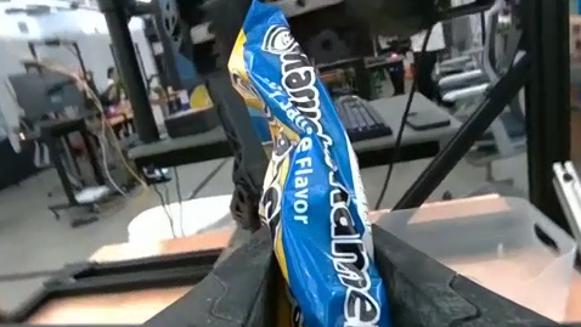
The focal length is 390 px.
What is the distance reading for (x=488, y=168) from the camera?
103.79 inches

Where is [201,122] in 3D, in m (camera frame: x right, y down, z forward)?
(-0.223, -0.102, 0.983)

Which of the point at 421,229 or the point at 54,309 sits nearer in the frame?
the point at 421,229

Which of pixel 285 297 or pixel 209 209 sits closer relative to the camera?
pixel 285 297

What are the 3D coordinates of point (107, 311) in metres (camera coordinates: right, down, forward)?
(-0.257, 0.208, 0.537)

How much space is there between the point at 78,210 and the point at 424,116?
4.051 m

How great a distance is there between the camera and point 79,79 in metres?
4.230

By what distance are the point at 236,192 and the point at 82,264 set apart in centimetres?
33.4

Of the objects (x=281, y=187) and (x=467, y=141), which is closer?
(x=281, y=187)

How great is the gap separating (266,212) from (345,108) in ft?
3.681

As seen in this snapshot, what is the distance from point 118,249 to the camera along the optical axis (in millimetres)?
709

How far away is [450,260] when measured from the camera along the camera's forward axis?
0.479 meters

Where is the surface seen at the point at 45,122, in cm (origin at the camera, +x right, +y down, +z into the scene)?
(-247.6, -41.7, 392.5)

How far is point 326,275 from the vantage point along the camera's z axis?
8.2 centimetres

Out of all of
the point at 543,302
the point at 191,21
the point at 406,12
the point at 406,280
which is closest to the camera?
the point at 406,280

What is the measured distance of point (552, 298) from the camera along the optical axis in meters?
0.357

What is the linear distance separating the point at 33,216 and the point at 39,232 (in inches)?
27.84

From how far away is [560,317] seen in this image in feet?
1.210

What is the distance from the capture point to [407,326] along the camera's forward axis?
0.239 feet

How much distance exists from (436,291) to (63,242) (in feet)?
12.738

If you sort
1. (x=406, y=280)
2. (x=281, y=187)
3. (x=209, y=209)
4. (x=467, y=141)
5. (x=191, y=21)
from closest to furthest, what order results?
(x=406, y=280) → (x=281, y=187) → (x=191, y=21) → (x=467, y=141) → (x=209, y=209)

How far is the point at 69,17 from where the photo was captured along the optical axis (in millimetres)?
4934

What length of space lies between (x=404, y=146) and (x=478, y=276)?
0.444 meters
